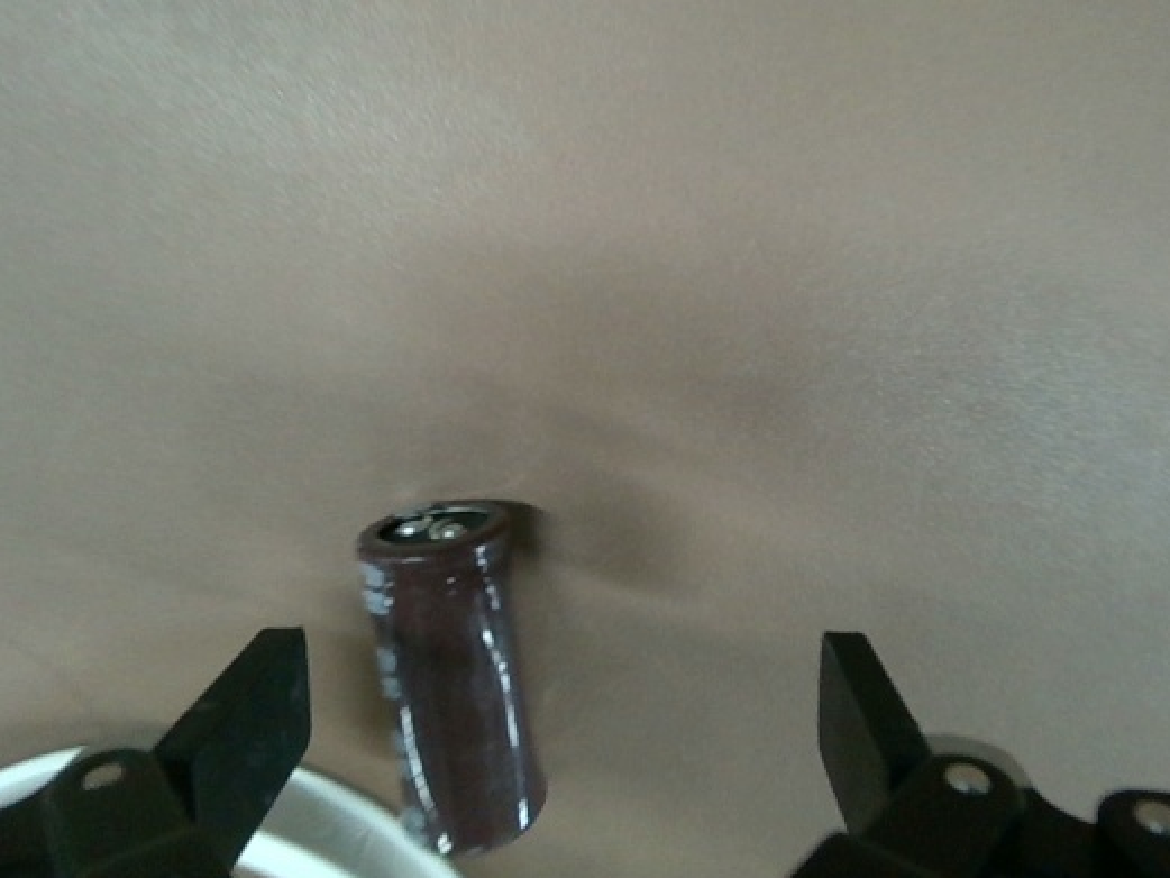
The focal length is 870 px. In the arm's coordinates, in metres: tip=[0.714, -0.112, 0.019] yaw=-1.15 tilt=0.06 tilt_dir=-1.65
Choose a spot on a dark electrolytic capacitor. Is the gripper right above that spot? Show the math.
Dark electrolytic capacitor: pixel (434, 560)
Going straight down, the gripper lands at: (565, 624)
Error right in the picture ≈ -0.023 m
Error up in the picture ≈ 0.025 m
Picture right, in the arm's axes = (cos(yaw), sin(yaw)) = (cos(-1.15), sin(-1.15)) = (0.408, -0.913)
Picture up, in the arm's axes = (-sin(yaw), cos(yaw)) = (0.913, 0.408)
Move = error right × picture right + error up × picture up = -0.023 × (0.408, -0.913) + 0.025 × (0.913, 0.408) = (0.013, 0.031) m
Goal = tip + move = (0.714, -0.112) + (0.013, 0.031) = (0.727, -0.081) m
Length of the move = √(0.013² + 0.031²) = 0.034 m
Lined up (within 0.02 m)? 0.034 ≥ 0.02, so no
